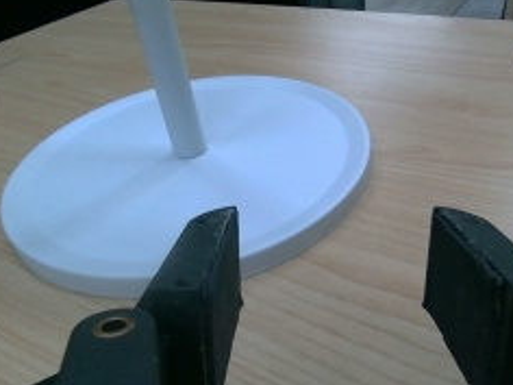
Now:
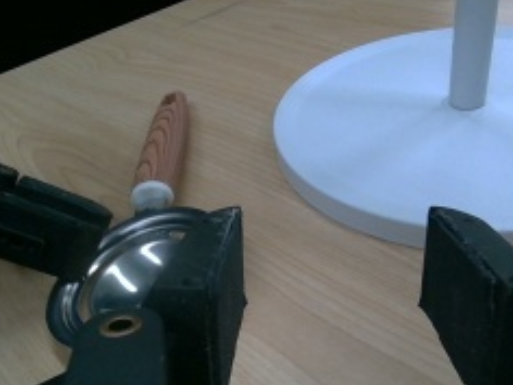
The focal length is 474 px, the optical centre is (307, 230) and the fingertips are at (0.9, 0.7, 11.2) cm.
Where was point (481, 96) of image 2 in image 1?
[201, 143]
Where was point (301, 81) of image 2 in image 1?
[46, 142]
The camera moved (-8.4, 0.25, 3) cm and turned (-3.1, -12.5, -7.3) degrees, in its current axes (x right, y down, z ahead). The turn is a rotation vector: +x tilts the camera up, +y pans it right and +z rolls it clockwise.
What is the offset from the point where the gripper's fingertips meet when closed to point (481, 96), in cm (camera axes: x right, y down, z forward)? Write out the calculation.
Same point in image 1: (201, 143)
Lens distortion: small
Corrected for the turn = (201, 143) rotated by (3.1, 12.5, 7.3) degrees = (319, 112)
Parallax in x = 319 − 481 = -162 px
Pixels from centre = 319 − 307 = 12 px
Depth = (focal length × move right − pixels from centre × move ahead) / parallax = (474 × (-8.4) − 12 × 3) / (-162) = (-3981.6 − 36) / (-162) = -4017.6 / (-162) = 24.8 cm
Right of the camera = (x − centre x) × depth / focal length = (481 − 307) × 24.8 / 474 = 9.1 cm
Down from the camera = (y − centre y) × depth / focal length = (96 − 230) × 24.8 / 474 = -7.0 cm
From the fingertips = (right, down, depth) − fingertips = (9.1, -7.0, 24.8) − (0.9, 0.7, 11.2) = (8.2, -7.7, 13.6) cm
Between the fingers? no
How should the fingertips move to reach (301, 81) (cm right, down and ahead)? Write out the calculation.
Same point in image 1: (46, 142)
Lens distortion: small
Corrected for the turn = (46, 142) rotated by (3.1, 12.5, 7.3) degrees = (179, 100)
Parallax in x = 179 − 301 = -122 px
Pixels from centre = 179 − 307 = -128 px
Depth = (focal length × move right − pixels from centre × move ahead) / parallax = (474 × (-8.4) − (-128) × 3) / (-122) = (-3981.6 − (-384)) / (-122) = -3597.6 / (-122) = 29.5 cm
Right of the camera = (x − centre x) × depth / focal length = (301 − 307) × 29.5 / 474 = -0.4 cm
Down from the camera = (y − centre y) × depth / focal length = (81 − 230) × 29.5 / 474 = -9.3 cm
From the fingertips = (right, down, depth) − fingertips = (-0.4, -9.3, 29.5) − (0.9, 0.7, 11.2) = (-1.3, -10.0, 18.3) cm
Between the fingers? no
